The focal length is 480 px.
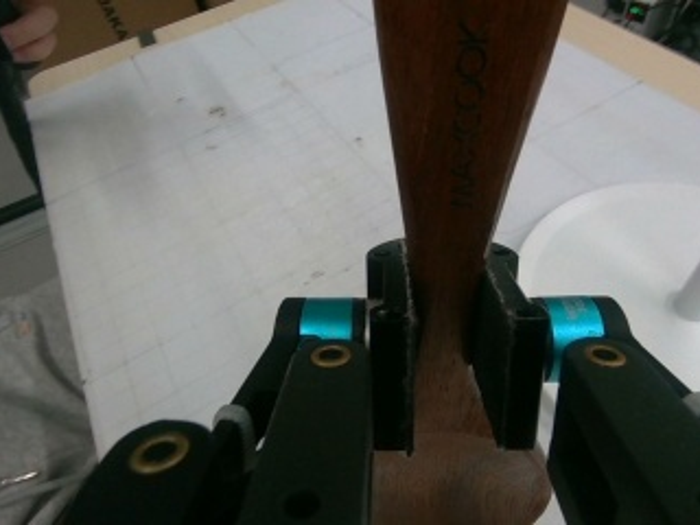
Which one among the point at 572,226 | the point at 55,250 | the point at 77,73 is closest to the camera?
the point at 572,226

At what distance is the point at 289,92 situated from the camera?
481mm

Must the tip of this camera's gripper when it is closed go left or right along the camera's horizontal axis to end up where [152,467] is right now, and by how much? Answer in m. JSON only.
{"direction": "left", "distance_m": 0.039}

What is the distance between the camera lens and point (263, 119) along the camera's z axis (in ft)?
1.51

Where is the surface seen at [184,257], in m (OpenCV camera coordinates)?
(-0.123, -0.004, 0.368)

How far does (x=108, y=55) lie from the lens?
62.3 cm

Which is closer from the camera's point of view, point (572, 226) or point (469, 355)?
point (469, 355)

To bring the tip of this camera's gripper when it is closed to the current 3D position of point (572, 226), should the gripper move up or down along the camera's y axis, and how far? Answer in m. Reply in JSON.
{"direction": "up", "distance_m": 0.031}

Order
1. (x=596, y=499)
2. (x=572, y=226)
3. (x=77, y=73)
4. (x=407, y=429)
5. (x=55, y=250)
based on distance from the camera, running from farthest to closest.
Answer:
(x=77, y=73) → (x=55, y=250) → (x=572, y=226) → (x=407, y=429) → (x=596, y=499)

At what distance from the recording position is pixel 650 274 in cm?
27.6

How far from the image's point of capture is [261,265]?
1.149ft

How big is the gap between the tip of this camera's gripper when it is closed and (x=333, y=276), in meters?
0.22

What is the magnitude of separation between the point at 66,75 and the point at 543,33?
26.48 inches

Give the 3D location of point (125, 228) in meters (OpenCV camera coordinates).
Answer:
(-0.179, -0.027, 0.397)

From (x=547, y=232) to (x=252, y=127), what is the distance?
0.943 feet

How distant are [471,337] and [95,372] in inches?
11.72

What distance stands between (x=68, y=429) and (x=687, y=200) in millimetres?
511

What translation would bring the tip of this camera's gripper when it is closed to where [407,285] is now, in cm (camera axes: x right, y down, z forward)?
(-0.8, -0.2, -2.5)

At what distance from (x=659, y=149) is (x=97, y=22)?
6.254ft

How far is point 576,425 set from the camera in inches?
2.46

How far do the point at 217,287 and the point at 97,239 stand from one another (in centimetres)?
12.4

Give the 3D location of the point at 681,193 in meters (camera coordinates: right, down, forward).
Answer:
(0.230, -0.048, 0.310)

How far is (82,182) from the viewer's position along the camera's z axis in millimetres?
443

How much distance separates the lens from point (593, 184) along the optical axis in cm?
34.2

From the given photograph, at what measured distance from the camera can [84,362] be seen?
326mm

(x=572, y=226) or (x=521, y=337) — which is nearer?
(x=521, y=337)

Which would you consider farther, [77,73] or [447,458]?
[77,73]
